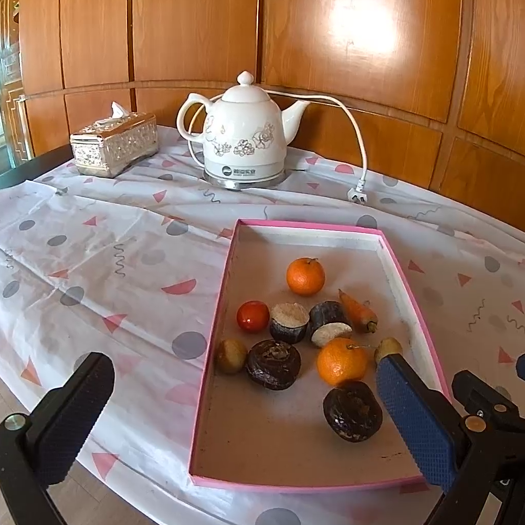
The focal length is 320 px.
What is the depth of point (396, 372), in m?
0.097
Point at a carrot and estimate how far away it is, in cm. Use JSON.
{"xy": [357, 311], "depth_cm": 28.0}
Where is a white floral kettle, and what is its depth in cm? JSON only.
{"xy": [242, 136], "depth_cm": 47.9}
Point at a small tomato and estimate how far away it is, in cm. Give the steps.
Location: (252, 315)
Opposite edges: (236, 317), (269, 317)
Size in pixels = 269 − 236 = 33 px
Real size ≈ 2.9 cm
Depth = focal length × real size ÷ size in pixels = 320 × 2.9 ÷ 33 = 28.1 cm
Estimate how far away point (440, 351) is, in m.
0.266
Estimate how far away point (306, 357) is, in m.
0.260
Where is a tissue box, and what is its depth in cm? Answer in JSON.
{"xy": [114, 146], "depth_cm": 56.2}
